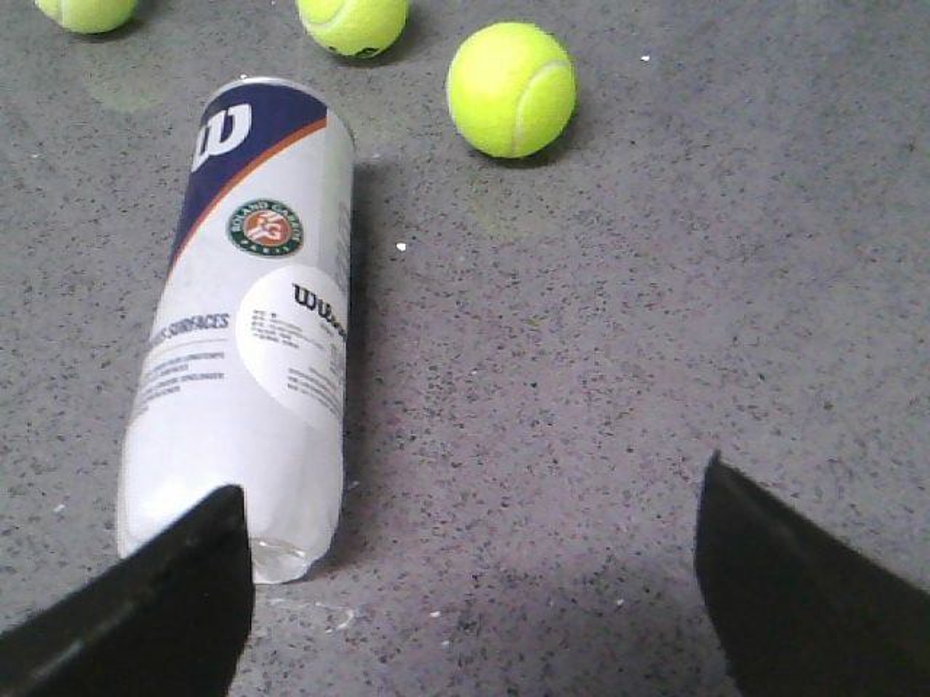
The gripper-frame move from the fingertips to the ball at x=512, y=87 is 2.0 centimeters right, 6.0 centimeters up and 26.9 centimeters forward.
